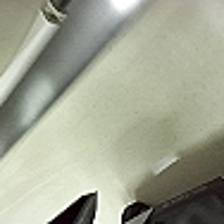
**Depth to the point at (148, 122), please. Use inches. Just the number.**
29.4

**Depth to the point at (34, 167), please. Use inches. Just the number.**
46.1

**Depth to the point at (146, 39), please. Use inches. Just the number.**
27.2

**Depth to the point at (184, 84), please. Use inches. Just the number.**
25.8

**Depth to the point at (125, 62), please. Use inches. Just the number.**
29.5

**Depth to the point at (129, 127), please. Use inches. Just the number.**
31.2

